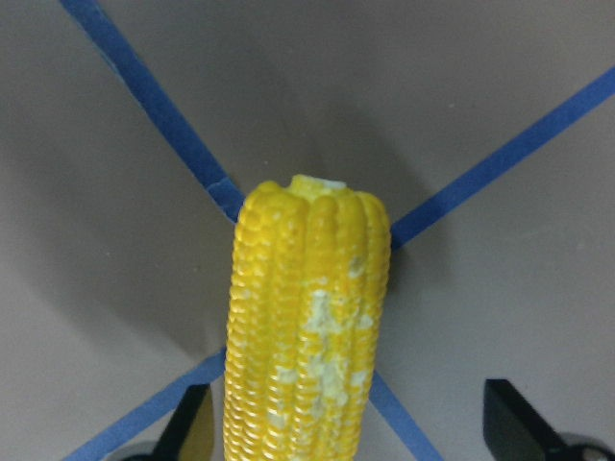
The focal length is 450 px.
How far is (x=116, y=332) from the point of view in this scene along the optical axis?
0.17 meters

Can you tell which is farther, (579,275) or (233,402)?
(579,275)

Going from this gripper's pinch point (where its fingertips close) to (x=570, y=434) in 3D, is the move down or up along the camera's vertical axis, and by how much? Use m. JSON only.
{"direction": "down", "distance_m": 0.041}

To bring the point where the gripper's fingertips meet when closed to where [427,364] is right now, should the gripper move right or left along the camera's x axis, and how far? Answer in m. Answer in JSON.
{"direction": "right", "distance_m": 0.039}

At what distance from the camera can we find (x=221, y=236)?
0.561 ft

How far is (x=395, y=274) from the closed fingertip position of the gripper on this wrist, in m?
0.05

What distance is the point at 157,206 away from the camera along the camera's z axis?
0.17 m

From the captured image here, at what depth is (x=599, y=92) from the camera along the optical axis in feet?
0.59

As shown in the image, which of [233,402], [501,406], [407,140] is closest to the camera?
[501,406]

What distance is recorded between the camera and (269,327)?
140 millimetres

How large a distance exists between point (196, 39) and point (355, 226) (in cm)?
8.6

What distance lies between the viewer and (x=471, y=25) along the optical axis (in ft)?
0.55

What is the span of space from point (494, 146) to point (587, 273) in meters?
0.07

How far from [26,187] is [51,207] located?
0.01 metres

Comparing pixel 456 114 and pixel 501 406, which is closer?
pixel 501 406

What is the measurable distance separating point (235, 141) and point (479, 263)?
112mm

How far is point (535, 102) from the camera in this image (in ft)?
0.58

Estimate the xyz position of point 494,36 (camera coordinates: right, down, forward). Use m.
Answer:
(0.070, -0.075, 0.170)

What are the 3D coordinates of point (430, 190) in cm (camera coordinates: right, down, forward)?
(4.8, -1.7, 17.9)

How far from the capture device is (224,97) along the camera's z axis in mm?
160

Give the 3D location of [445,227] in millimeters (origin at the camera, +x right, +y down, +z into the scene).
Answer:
(56, -2, 184)

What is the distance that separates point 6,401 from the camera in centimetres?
17.2

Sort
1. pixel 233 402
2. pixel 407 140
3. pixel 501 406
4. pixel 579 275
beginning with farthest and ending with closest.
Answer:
pixel 579 275, pixel 407 140, pixel 233 402, pixel 501 406

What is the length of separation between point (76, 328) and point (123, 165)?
0.07 meters

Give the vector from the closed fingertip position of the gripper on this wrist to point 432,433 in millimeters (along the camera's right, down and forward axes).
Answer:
(44, 35, 45)

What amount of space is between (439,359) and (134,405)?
5.13 inches
